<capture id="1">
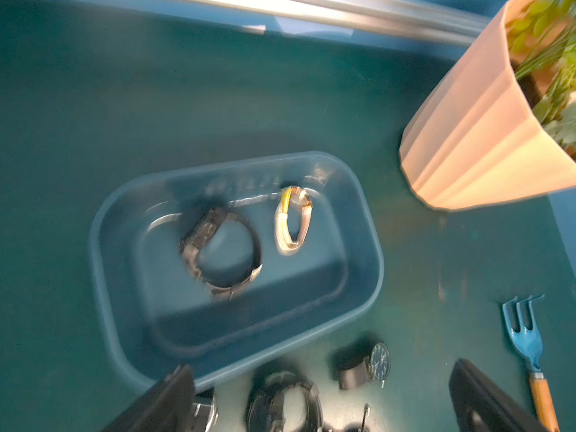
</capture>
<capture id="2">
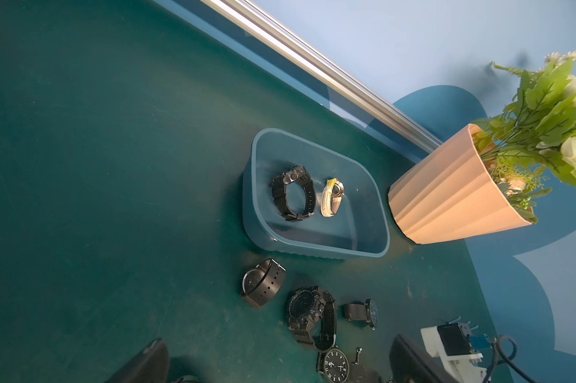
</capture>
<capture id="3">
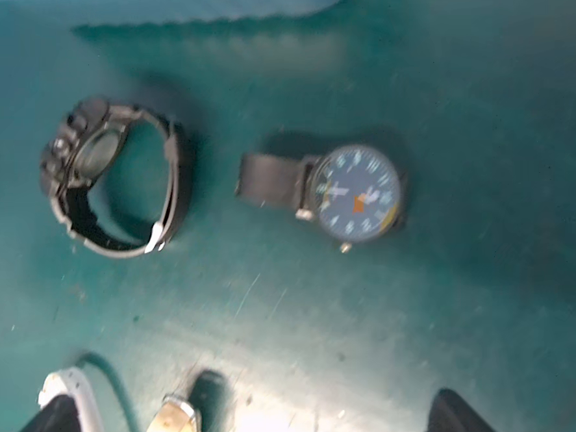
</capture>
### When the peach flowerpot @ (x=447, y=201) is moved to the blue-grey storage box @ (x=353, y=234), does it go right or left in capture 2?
left

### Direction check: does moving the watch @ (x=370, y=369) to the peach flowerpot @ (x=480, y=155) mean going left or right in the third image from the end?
right

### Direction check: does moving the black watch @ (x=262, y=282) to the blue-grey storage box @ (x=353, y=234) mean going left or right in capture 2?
right

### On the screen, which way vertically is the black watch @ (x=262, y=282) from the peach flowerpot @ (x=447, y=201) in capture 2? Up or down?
down

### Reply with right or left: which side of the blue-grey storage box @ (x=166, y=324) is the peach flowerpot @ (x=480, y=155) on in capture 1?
right

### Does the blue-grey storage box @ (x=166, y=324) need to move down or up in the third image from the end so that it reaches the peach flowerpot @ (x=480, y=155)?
up

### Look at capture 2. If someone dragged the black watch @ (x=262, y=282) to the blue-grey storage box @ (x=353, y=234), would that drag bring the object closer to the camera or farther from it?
farther

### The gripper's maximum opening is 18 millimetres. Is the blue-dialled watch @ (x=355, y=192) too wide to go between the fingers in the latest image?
yep

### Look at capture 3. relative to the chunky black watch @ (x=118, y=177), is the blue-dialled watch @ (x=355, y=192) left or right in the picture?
right

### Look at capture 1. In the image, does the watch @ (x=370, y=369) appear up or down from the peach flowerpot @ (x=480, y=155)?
down

